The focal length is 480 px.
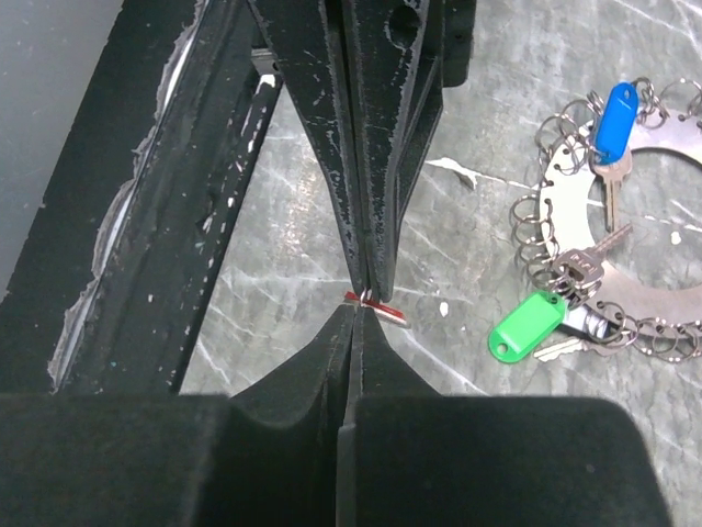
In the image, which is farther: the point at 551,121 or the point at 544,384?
the point at 551,121

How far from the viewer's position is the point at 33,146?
1.008ft

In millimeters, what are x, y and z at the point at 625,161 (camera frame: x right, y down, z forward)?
(163, -60, 274)

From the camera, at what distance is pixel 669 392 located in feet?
0.834

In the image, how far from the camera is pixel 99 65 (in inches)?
12.35

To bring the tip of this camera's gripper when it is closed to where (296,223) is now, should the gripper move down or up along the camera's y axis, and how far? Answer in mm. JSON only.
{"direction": "up", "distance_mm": 42}

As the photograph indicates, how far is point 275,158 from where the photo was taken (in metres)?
0.297

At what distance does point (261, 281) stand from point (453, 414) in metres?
0.259

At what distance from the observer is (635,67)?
0.290m

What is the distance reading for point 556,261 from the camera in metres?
0.262

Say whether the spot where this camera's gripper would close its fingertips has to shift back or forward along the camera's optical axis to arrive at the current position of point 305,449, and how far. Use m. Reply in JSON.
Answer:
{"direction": "back", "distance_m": 0.100}

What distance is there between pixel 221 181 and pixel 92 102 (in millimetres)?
101

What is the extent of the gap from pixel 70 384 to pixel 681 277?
0.358m

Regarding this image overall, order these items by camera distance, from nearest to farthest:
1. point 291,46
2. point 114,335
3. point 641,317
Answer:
point 291,46 < point 641,317 < point 114,335

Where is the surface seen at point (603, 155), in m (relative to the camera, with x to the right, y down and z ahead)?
(0.147, -0.063, 0.268)

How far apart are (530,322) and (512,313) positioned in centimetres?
1.0

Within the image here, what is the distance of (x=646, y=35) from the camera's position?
0.961 ft

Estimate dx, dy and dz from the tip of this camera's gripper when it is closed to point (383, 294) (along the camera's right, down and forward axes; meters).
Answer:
(0.009, -0.008, 0.000)

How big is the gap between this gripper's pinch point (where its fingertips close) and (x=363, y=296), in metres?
0.008

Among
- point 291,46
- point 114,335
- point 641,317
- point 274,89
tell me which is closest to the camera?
point 291,46

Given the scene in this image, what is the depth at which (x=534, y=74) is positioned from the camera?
294mm

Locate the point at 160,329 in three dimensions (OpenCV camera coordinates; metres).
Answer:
(-0.111, 0.039, 0.282)

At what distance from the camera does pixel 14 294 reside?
29.0cm

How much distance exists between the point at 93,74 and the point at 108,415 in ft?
1.127

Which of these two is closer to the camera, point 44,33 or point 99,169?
point 99,169

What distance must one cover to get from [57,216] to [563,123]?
0.315m

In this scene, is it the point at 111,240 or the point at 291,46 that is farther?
the point at 111,240
